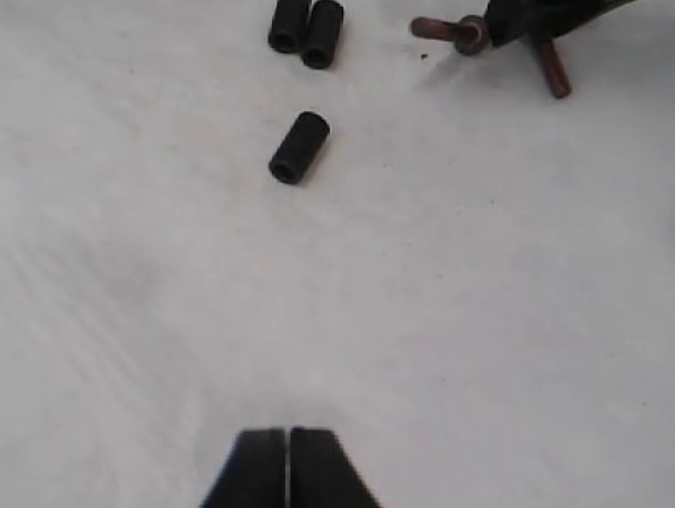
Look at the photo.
Determine the distance from the surface at column 511, row 319 to the single sleeve at column 297, row 146. No need to be exact. Say it as you would aloud.
Answer:
Thirteen centimetres.
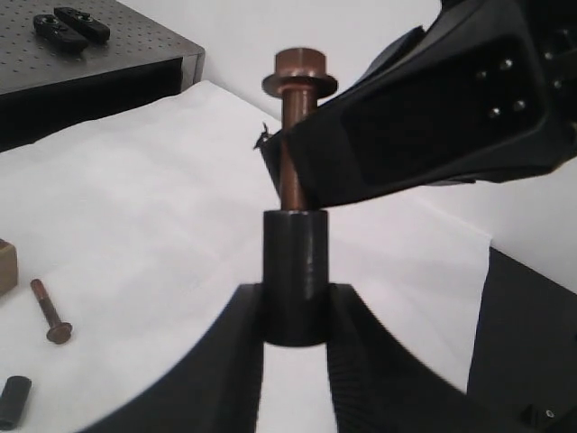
Determine the distance from the surface at column 63, row 379 to the black sleeve at column 293, row 262. No need to be exact. Say it as you would aloud.
Answer:
Thirty-four centimetres.
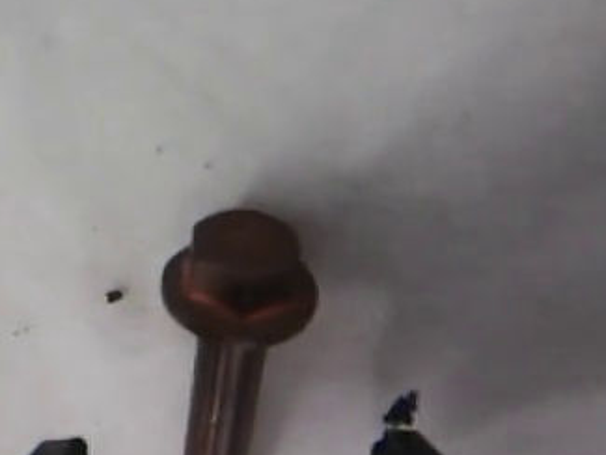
Determine the distance from the surface at column 8, row 344 to the bolt at column 228, row 407. No need to be exact. Say it as you would aloud.
Answer:
Five centimetres.
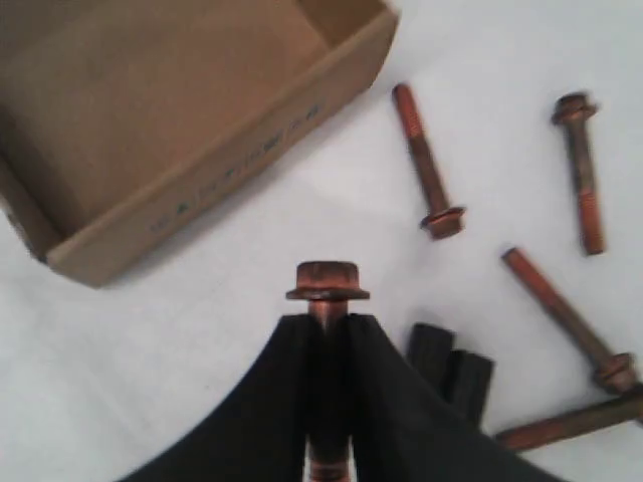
Determine the distance from the surface at column 205, row 109 to the surface at column 508, row 154. No need to be exact. Say it as you would aloud.
Answer:
Ten centimetres.
